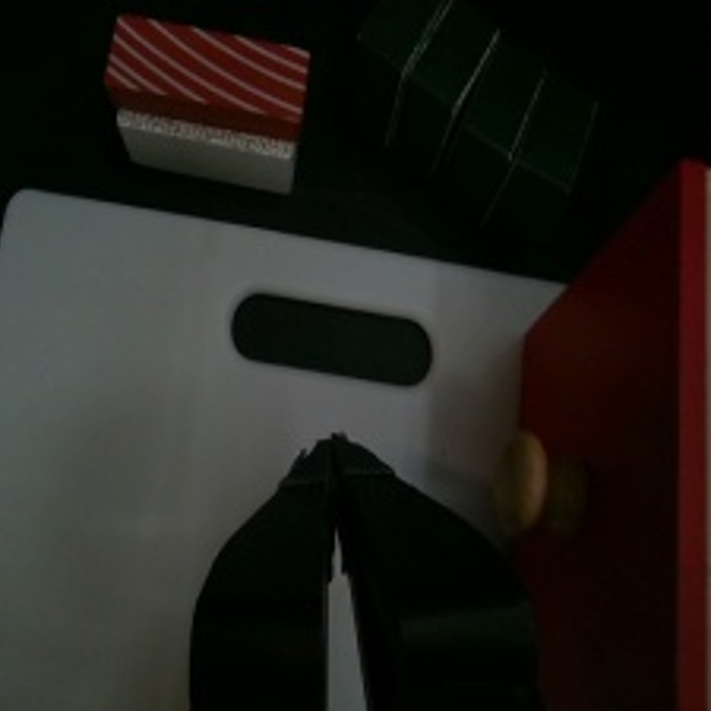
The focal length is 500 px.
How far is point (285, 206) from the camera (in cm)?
22.7
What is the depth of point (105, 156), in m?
0.23
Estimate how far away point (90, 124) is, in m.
0.23
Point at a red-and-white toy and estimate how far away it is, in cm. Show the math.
Position in the image: (213, 93)
Edge pixels: (105, 85), (301, 122)
Span in pixels = √((301 − 105)² + (122 − 85)²) = 199 px
True span ≈ 8.1 cm
Depth = focal length × true span / span in pixels = 500 × 8.1 / 199 = 20.4 cm
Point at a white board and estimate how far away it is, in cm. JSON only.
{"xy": [127, 415], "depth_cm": 20.1}
